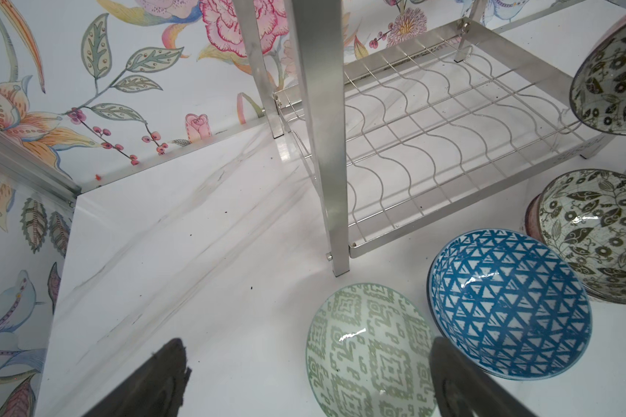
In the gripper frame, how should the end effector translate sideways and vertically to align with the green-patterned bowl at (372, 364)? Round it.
7 cm to the right / 16 cm down
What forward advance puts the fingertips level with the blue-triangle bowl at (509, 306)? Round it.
around 12 cm
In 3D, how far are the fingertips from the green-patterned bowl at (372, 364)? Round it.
around 21 cm
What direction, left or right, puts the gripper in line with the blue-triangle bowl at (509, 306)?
right
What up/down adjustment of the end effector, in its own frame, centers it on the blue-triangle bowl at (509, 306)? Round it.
11 cm down
